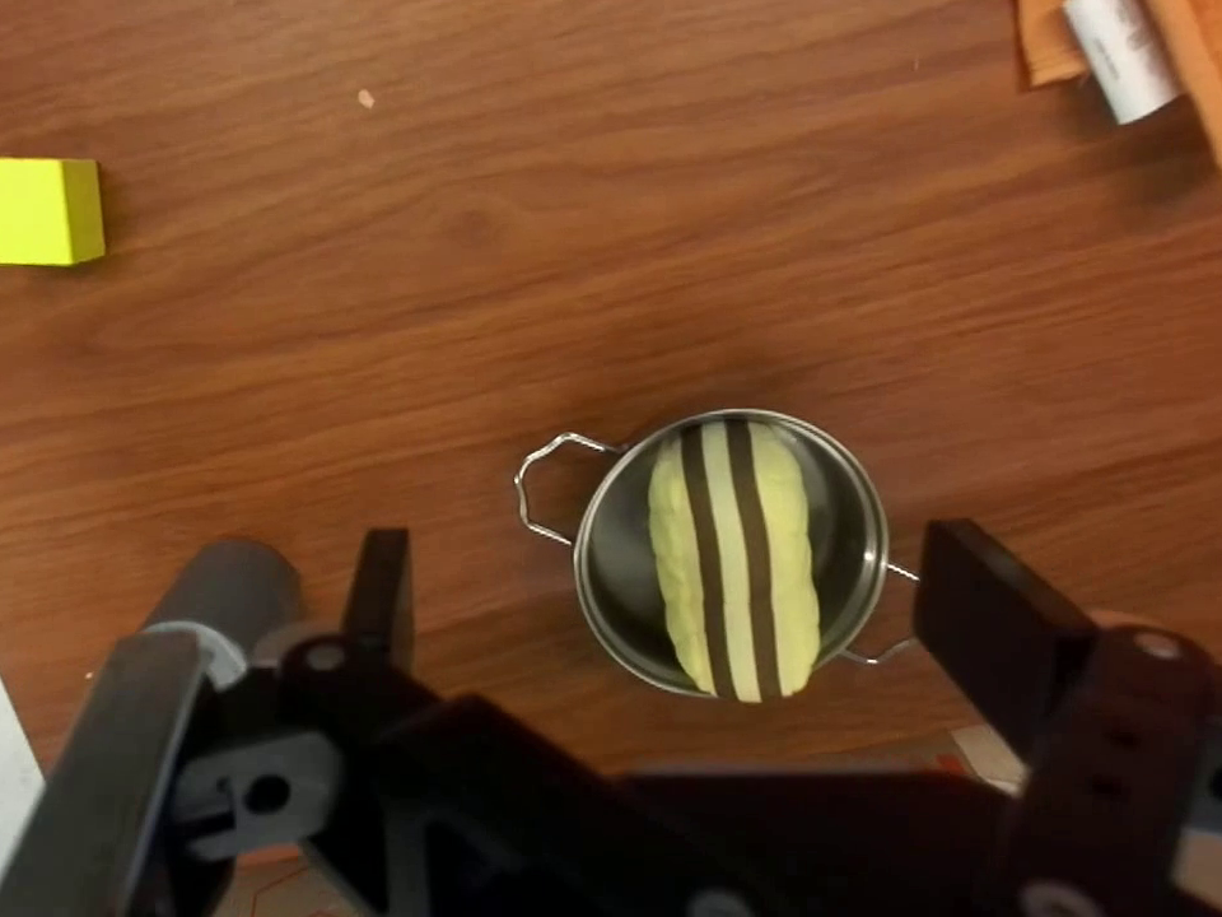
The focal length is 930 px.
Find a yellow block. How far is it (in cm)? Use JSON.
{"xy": [28, 195], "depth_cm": 27.5}
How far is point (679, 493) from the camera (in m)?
0.29
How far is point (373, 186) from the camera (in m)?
0.30
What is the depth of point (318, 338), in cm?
31.7
